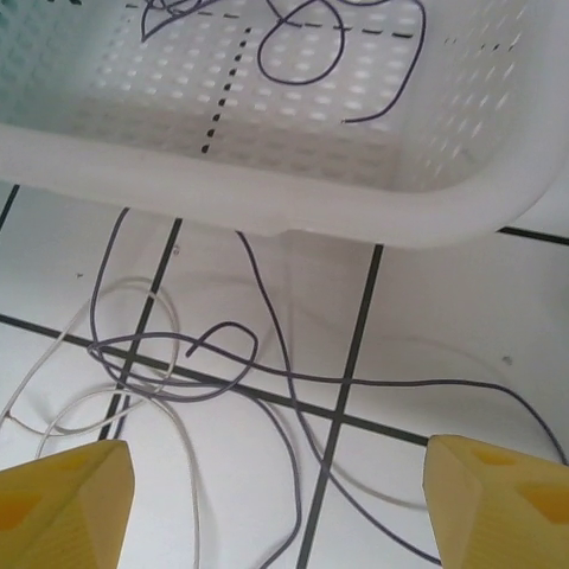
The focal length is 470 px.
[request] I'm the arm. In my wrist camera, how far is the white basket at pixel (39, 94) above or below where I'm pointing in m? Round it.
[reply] Up: 0.05 m
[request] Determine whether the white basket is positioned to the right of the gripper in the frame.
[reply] No
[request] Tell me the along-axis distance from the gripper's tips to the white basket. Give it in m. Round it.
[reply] Around 0.21 m
